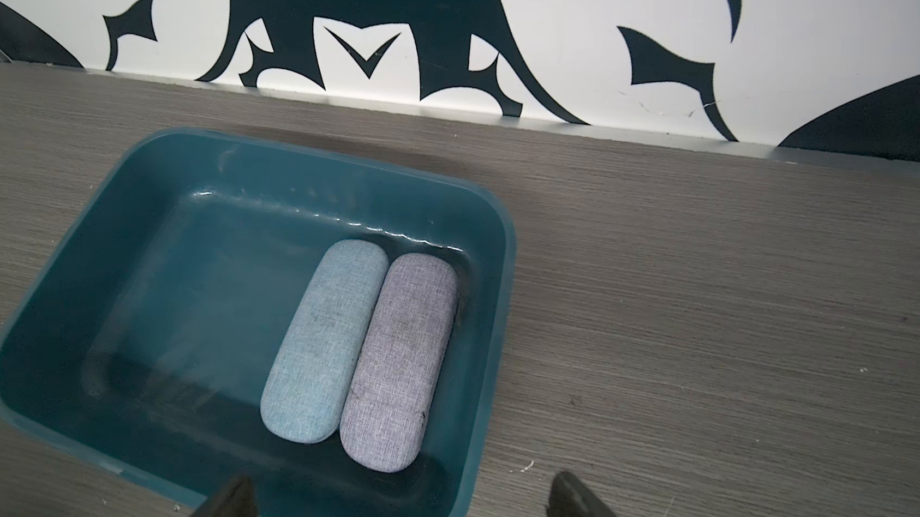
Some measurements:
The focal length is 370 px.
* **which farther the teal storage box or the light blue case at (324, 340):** the teal storage box
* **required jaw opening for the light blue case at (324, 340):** 6.0 centimeters
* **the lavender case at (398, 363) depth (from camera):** 26.1 centimeters
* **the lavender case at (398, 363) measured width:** 5.9 centimeters
